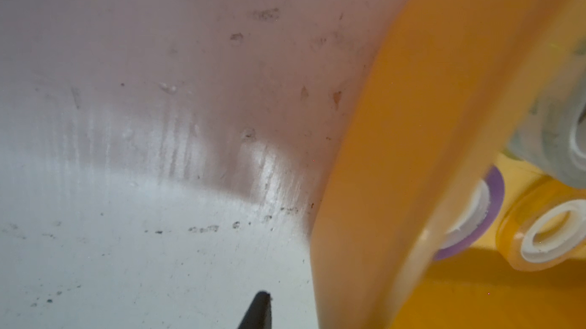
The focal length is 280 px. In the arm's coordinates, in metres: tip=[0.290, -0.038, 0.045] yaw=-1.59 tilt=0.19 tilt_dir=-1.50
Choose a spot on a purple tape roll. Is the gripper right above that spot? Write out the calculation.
Purple tape roll: at (460, 238)
Where the gripper would land: (285, 233)
Offset right in the image ≈ 0.081 m
Offset up in the image ≈ -0.008 m
Image right, in the arm's axes = (cos(yaw), sin(yaw)) = (cos(-1.59), sin(-1.59)) = (-0.019, -1.000)
Image up, in the arm's axes = (-sin(yaw), cos(yaw)) = (1.000, -0.019)
Move = offset right × image right + offset up × image up = 0.081 × (-0.019, -1.000) + (-0.008) × (1.000, -0.019) = (-0.010, -0.081) m
New position = tip + move = (0.290, -0.038) + (-0.010, -0.081) = (0.280, -0.119) m
Distance to move = √((-0.010)² + (-0.081)²) = 0.082 m
Lined up (within 0.02 m)? 0.082 ≥ 0.02, so no
